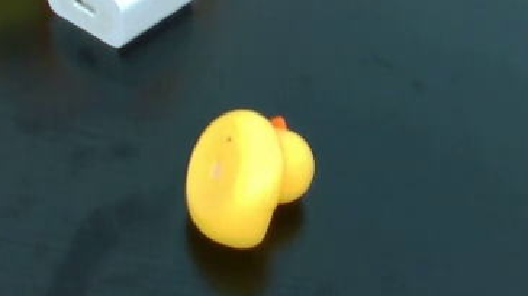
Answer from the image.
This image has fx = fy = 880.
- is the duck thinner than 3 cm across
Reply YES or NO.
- NO
